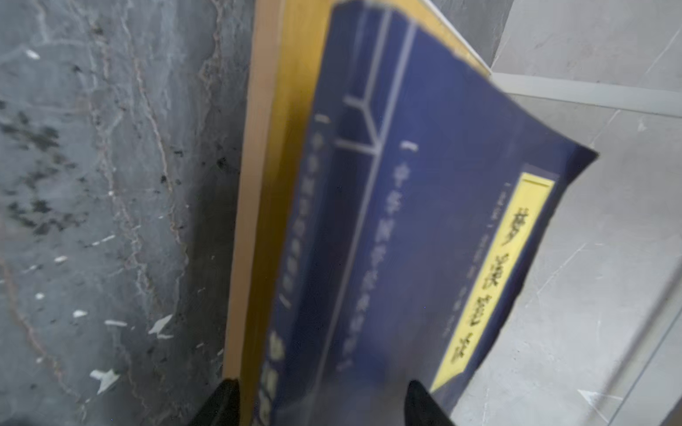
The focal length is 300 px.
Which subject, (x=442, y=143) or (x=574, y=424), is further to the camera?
(x=574, y=424)

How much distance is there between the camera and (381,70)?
0.05 metres

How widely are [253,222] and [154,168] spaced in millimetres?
38

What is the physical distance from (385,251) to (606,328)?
37.7 centimetres

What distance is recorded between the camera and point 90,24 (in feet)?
0.24

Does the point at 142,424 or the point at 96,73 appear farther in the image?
the point at 142,424

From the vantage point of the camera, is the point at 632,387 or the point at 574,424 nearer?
the point at 632,387

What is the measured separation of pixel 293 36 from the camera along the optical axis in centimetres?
8.2

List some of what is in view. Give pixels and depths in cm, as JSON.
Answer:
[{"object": "leaning navy book", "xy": [399, 234], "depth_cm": 6.6}, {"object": "shelf", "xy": [268, 166], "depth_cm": 8.9}]

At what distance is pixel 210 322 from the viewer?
13.6cm

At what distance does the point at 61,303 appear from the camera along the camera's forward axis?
0.283ft

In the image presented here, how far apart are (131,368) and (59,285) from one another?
0.05 m

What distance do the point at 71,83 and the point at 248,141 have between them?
4.6 centimetres

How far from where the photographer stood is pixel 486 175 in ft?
0.28

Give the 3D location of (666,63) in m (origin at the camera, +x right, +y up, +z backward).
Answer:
(0.287, 0.123, -0.287)

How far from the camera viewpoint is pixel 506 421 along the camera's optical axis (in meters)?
0.37

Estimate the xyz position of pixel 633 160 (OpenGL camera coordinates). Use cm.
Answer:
(27.6, 4.6, -30.1)

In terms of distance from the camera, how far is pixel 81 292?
0.09 metres
